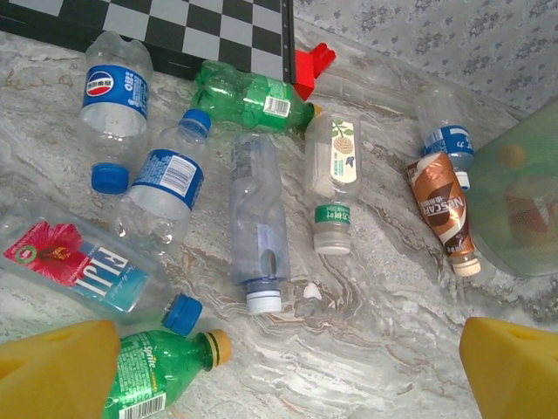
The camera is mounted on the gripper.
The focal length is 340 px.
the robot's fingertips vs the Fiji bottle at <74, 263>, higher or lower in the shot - Lower
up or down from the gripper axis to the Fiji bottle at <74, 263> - Down
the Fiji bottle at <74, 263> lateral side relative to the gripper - Left
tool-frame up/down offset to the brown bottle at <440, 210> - 0.118 m down
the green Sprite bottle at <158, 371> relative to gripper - 0.092 m to the left, 0.137 m down, 0.099 m forward
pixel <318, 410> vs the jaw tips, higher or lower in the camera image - Lower
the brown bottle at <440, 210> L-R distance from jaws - 0.197 m to the right
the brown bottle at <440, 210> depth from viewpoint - 0.437 m
